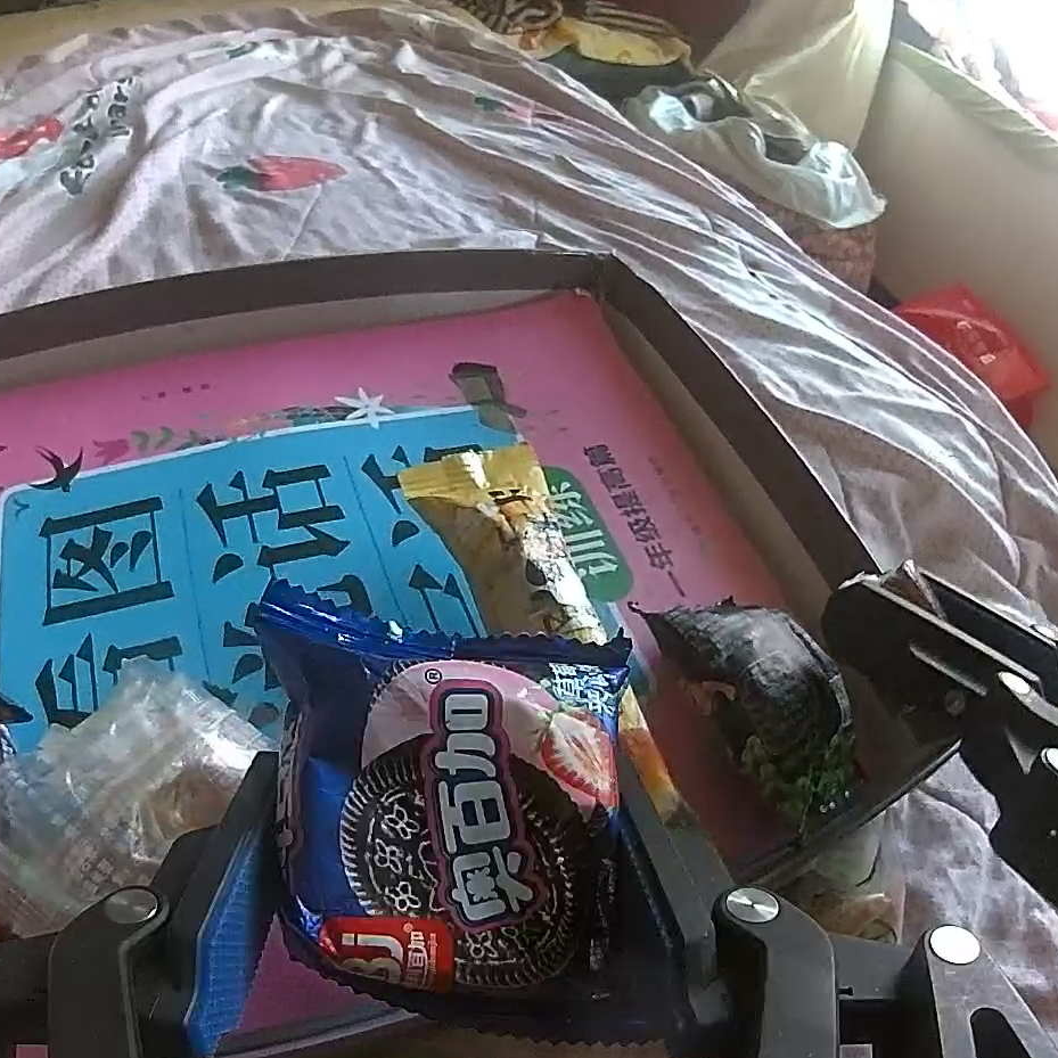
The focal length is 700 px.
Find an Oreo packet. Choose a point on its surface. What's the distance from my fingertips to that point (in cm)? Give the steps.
Where the fingertips would meet: at (448, 771), depth ≈ 13.1 cm
Oreo packet: at (448, 813), depth ≈ 9.5 cm
Ahead = object depth − fingertip depth = 9.5 − 13.1 = -3.6 cm
Right of the fingertips ≈ 0.0 cm
Down from the fingertips ≈ -0.3 cm
Distance = √(ahead² + right² + down²) = √((-3.6)² + 0.0² + (-0.3)²) = 3.6 cm
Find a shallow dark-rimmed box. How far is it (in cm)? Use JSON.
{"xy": [751, 464], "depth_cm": 21.8}
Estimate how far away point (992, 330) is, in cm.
101.8
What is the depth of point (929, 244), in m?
1.17
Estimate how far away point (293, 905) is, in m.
0.09
